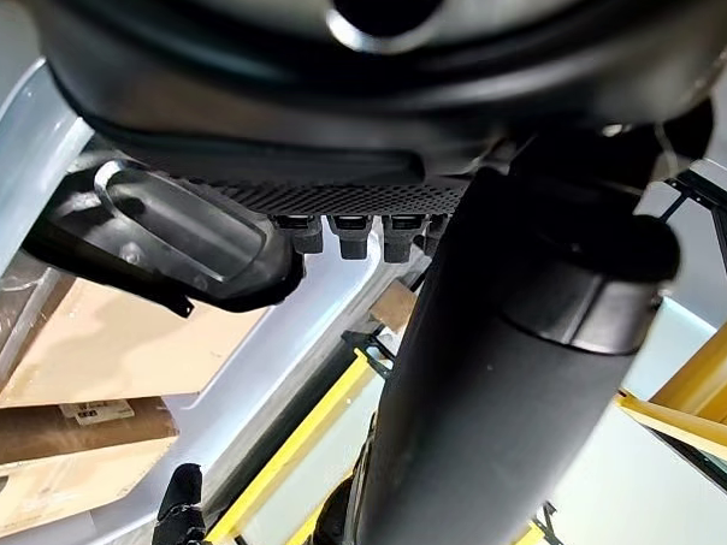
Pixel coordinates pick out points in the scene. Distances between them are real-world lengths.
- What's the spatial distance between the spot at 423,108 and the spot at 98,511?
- approx 64.9 centimetres
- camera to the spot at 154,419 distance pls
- It's about 47.4 centimetres away.
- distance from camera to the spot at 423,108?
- Around 4.8 centimetres.
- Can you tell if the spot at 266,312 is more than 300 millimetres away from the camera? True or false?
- true
